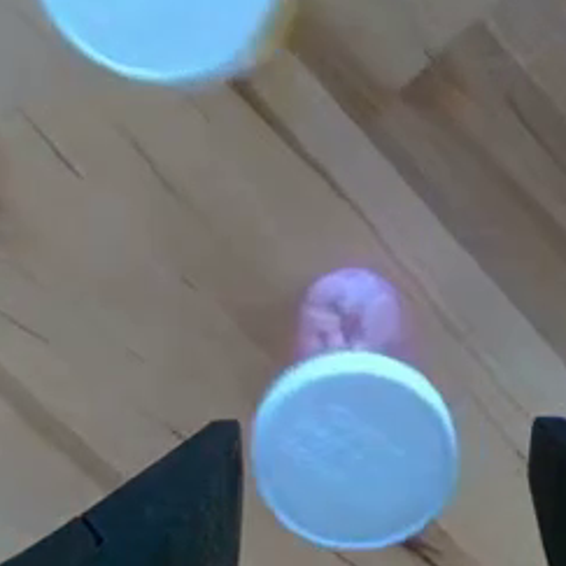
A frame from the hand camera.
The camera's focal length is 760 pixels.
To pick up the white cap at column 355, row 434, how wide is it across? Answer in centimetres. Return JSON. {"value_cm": 2.6}
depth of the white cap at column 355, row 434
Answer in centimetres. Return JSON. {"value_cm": 9.6}
